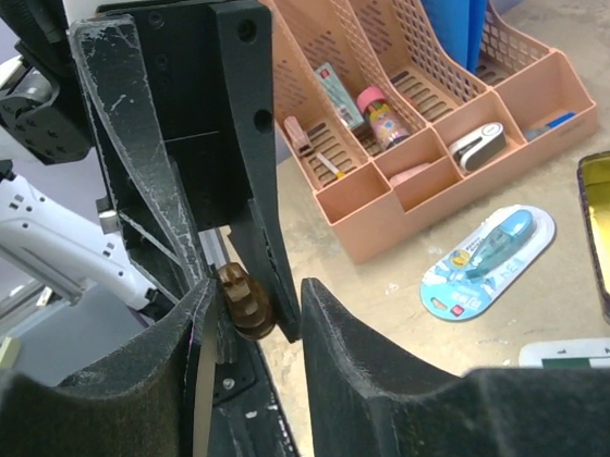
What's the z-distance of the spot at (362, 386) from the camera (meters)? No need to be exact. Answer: around 0.06 meters
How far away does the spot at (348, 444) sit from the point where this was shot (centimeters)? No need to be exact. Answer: around 7 centimeters
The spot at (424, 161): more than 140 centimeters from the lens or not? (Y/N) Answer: N
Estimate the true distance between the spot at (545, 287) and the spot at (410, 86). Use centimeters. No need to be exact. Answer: around 41 centimeters
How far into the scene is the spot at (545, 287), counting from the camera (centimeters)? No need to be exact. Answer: around 50 centimeters
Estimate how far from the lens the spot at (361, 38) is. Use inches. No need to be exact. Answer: around 26 inches
